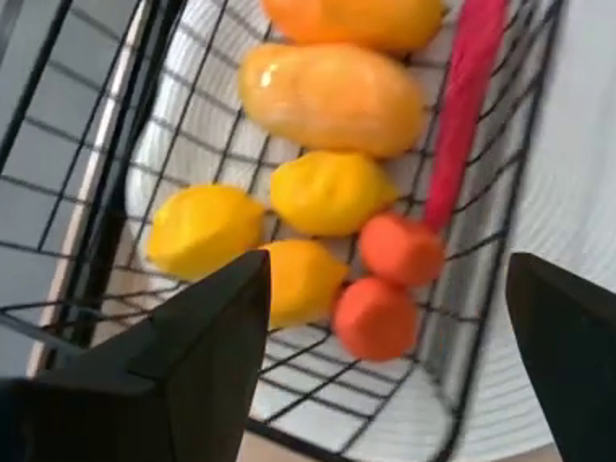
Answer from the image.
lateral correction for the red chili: right
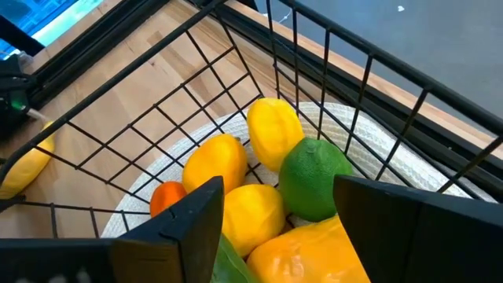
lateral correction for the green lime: right
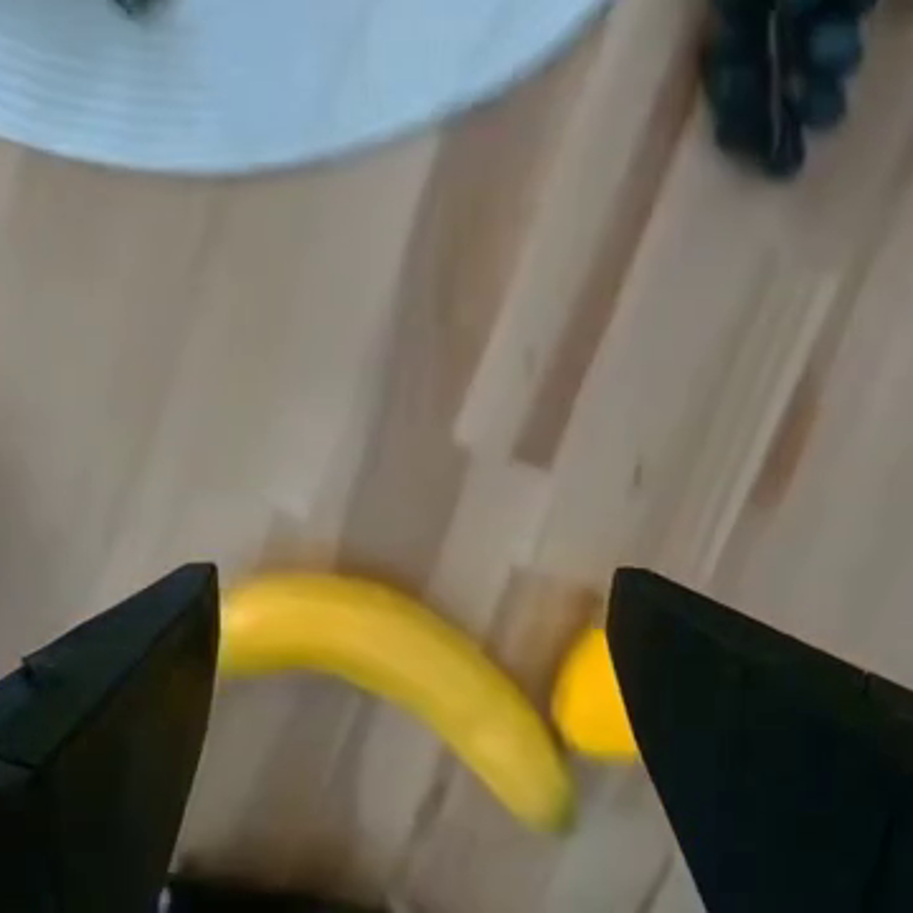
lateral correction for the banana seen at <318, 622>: left
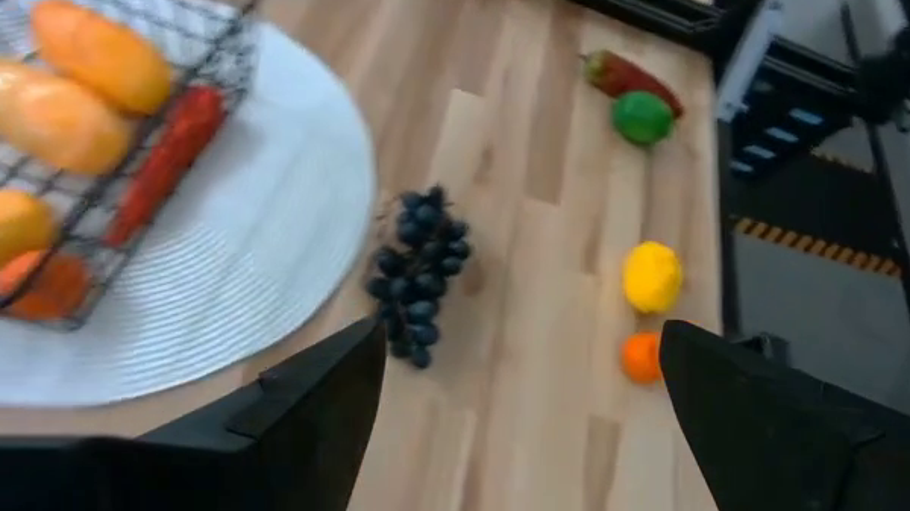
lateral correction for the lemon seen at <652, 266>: right
